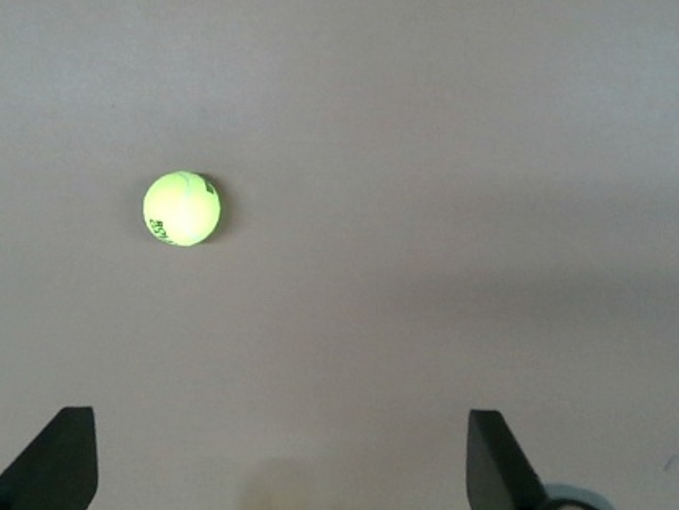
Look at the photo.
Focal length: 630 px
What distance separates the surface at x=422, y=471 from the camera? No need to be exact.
About 66 cm

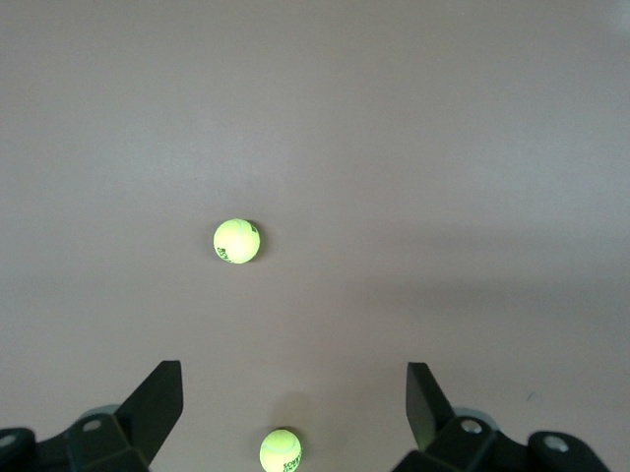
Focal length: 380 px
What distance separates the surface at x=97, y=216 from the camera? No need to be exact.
About 61 cm

